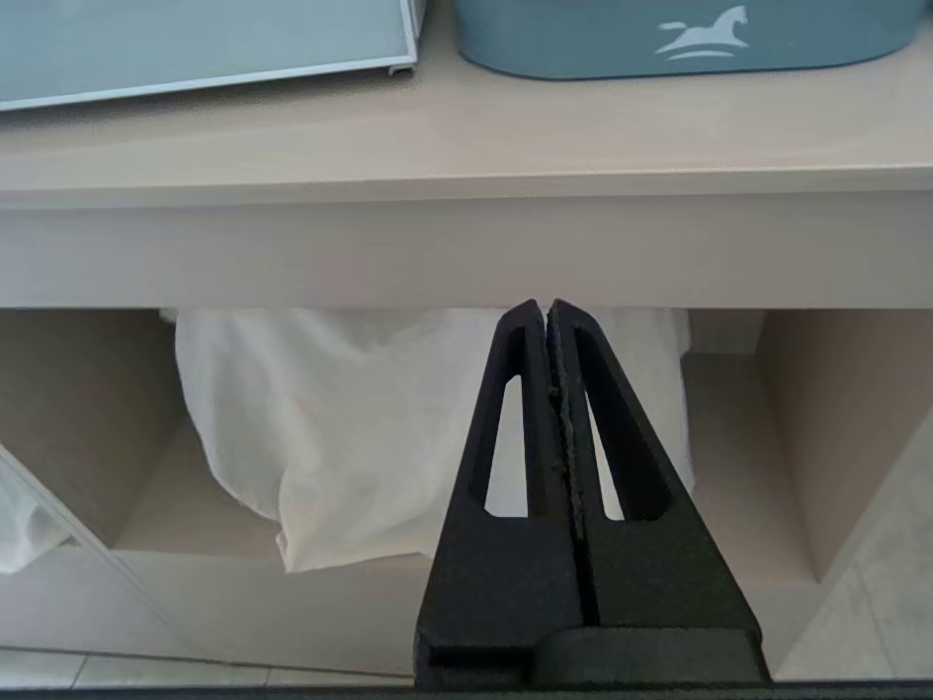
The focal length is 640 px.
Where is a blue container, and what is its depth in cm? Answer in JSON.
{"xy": [532, 38], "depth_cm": 41.5}
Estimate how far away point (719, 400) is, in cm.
84.8
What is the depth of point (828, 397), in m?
0.656
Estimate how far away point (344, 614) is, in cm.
84.9
